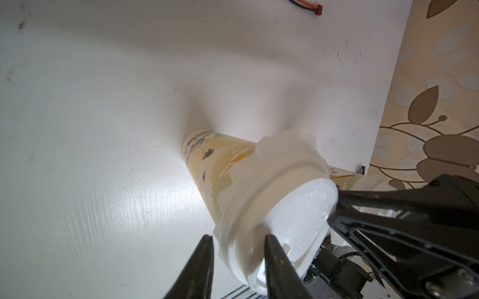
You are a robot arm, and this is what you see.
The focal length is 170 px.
- How far laterally do the gripper fingers have to travel to be aligned with the red-orange cup near x=220, y=166?
- Left 16 millimetres.
- Robot, is the lid near x=293, y=214 under 50 millimetres from your finger tips?
- Yes.
- 88 millimetres forward along the gripper axis — would that still leave it short of the red-orange cup near x=220, y=166?
- No.
- In its own camera frame, must the tool tip rise or drop to point straight at the red-orange cup near x=220, y=166?
- Up.
